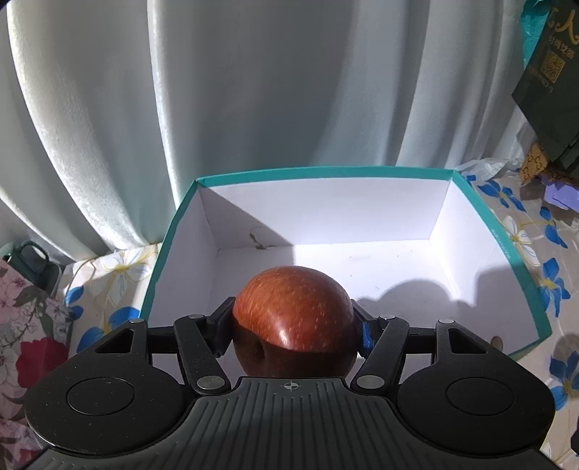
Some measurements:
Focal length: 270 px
Looking through the camera, the surface at (113, 99) is about 20.4 cm away.
The camera is separated from the surface at (409, 93) by 32.1 cm.
Comparing the surface at (100, 313) with the surface at (132, 231), the nearer to the camera is the surface at (100, 313).
Along the camera's viewing axis, the surface at (271, 183) is 26.9 cm out.
The camera is separated from the surface at (208, 203) by 28.2 cm.
The distance between the lens and the surface at (297, 227) is 31.2 cm.
The 3D distance between the surface at (409, 93) and the surface at (208, 203) comes to 31.3 cm.
